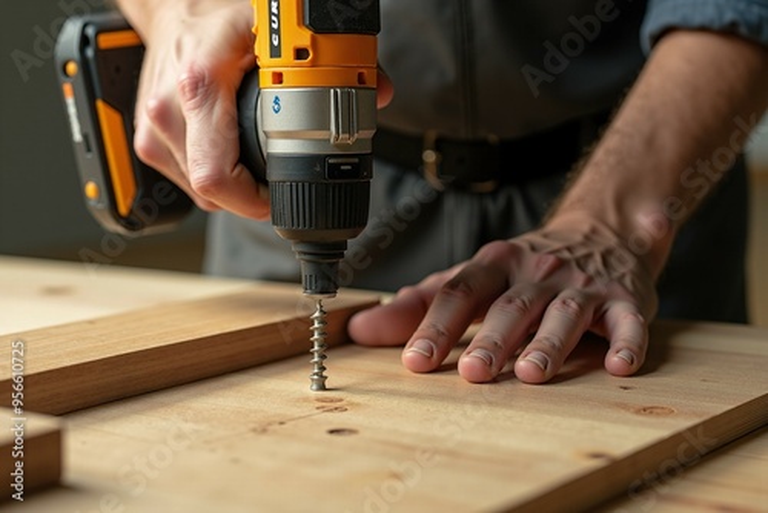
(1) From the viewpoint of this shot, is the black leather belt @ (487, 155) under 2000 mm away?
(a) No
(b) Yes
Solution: b
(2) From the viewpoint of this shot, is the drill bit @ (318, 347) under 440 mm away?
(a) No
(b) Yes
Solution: a
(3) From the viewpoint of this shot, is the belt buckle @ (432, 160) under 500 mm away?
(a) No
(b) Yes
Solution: a
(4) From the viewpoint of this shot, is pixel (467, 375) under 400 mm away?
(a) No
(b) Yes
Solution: a
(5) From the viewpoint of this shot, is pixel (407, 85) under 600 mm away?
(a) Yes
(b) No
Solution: b
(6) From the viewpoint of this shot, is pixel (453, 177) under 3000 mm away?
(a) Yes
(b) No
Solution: a
